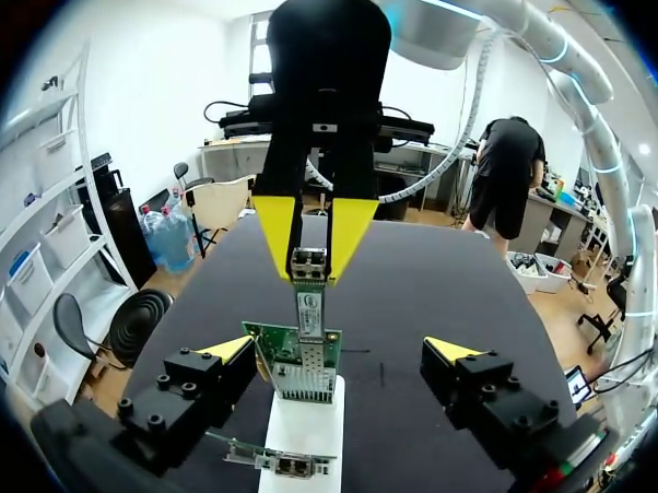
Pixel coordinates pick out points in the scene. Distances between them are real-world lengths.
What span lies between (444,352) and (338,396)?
0.596 feet

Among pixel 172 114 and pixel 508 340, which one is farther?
pixel 172 114

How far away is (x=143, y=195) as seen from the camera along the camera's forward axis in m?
1.602

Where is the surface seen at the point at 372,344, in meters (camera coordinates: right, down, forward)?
(0.058, 0.133, 0.287)

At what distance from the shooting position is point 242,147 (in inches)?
86.49

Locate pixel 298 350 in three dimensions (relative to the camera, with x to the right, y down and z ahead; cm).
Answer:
(-2.2, 7.2, 14.9)

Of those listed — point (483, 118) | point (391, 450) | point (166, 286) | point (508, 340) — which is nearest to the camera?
point (391, 450)

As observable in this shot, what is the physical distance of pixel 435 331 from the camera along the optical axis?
0.984 ft

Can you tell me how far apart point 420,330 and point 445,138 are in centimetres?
281.4

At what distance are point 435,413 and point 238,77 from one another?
3.673m

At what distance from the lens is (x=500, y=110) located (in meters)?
1.762

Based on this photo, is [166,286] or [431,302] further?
[166,286]

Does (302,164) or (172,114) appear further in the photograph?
(172,114)

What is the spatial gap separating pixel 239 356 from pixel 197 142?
115.51 inches

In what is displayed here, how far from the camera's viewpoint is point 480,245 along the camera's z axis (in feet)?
1.678

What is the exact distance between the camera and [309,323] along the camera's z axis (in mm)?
131

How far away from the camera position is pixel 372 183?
0.130 metres

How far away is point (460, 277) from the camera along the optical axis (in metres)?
0.404

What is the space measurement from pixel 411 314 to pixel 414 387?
12.4cm

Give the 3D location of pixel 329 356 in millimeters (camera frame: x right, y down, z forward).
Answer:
(0, 79, 152)

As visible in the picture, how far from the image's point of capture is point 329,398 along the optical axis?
19.8cm

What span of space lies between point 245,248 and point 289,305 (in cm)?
18.8

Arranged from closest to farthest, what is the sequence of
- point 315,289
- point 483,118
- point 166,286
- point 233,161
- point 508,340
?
1. point 315,289
2. point 508,340
3. point 166,286
4. point 483,118
5. point 233,161
